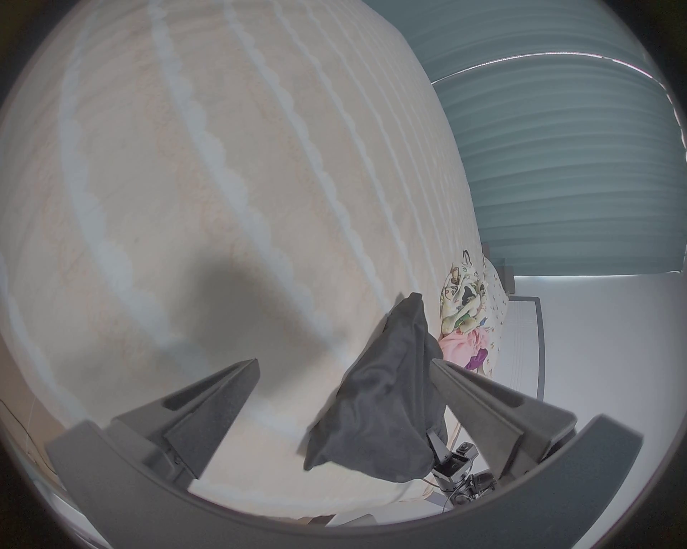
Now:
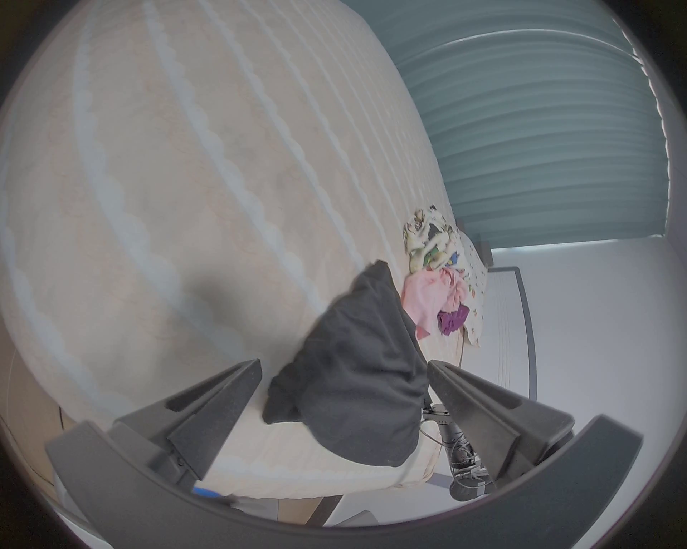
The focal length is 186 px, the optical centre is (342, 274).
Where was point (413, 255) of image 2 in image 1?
[447, 319]
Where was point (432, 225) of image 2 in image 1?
[466, 288]
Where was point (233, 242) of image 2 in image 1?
[329, 382]
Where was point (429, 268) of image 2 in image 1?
[459, 331]
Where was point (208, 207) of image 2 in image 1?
[311, 364]
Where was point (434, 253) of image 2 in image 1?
[465, 318]
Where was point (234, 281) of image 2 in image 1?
[329, 407]
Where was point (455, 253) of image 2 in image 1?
[484, 318]
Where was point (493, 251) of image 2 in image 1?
[515, 278]
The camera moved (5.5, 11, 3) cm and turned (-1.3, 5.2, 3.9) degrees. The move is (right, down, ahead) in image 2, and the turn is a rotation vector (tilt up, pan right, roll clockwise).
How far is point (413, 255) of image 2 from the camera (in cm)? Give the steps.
Match in image 1: (447, 319)
Lens distortion: too large to triangulate
Depth by eye: about 35.2 cm
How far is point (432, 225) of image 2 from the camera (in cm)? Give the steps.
Match in image 1: (466, 288)
Lens distortion: too large to triangulate
Depth by eye: about 37.0 cm
